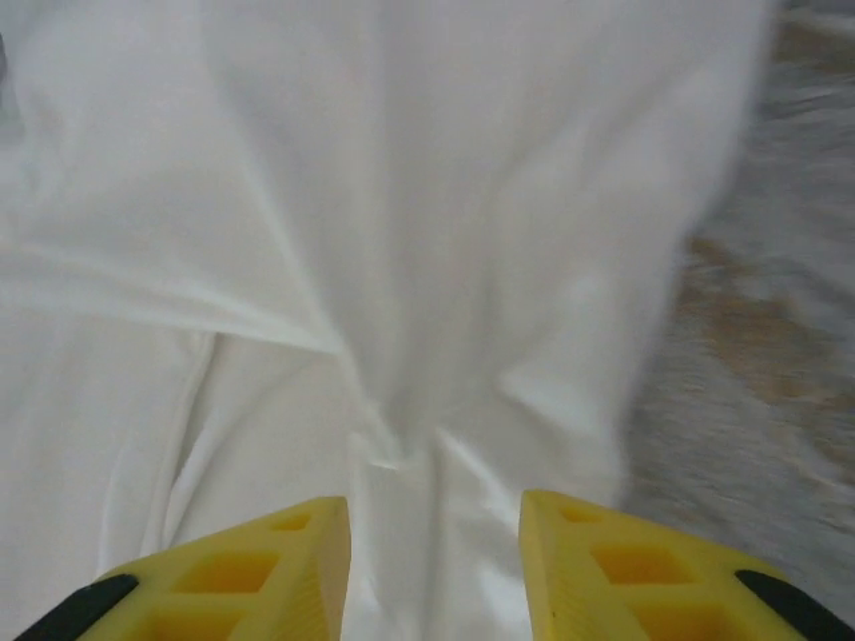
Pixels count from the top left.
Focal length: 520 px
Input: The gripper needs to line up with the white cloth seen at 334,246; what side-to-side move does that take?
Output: About 3.2 centimeters left.
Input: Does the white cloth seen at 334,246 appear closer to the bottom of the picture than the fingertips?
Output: No.
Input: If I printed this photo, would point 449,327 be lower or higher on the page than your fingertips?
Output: In the photo, point 449,327 appears higher than the fingertips.
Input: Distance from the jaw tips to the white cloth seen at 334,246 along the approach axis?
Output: About 9.7 centimeters along the axis.
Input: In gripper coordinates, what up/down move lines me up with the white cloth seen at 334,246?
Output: Shift 2.1 centimeters up.
